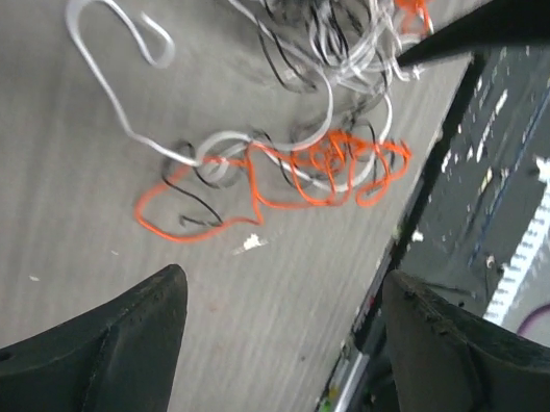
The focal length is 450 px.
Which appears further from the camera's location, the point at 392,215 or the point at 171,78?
the point at 392,215

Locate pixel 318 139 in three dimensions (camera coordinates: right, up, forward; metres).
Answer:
(0.027, 0.040, 0.277)

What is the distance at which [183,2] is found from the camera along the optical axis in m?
0.235

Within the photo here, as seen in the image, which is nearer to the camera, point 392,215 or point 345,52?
point 345,52

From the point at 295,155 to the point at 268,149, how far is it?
18 millimetres

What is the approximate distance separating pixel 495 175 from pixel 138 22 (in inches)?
10.32

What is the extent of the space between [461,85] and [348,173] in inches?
3.88

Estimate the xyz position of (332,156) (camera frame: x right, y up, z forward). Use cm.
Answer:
(3.7, 3.1, 28.6)

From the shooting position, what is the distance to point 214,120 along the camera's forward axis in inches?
10.19

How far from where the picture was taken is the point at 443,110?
30.0cm

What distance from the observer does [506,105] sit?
0.313m

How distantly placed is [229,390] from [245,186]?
6.05 inches

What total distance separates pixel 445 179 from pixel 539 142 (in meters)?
0.081

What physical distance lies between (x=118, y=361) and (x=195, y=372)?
0.238 m

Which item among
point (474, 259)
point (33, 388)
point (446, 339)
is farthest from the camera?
point (474, 259)

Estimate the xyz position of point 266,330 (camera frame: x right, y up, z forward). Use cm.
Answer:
(-0.6, -8.8, 31.6)

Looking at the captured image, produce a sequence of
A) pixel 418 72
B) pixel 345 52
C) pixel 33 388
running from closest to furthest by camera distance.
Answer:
pixel 33 388 → pixel 345 52 → pixel 418 72

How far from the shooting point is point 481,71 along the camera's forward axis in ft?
0.990

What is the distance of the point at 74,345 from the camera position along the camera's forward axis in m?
0.082

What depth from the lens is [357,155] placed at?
29.1 centimetres

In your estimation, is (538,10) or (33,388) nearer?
(33,388)

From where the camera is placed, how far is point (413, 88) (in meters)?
0.288

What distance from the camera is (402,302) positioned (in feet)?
0.389
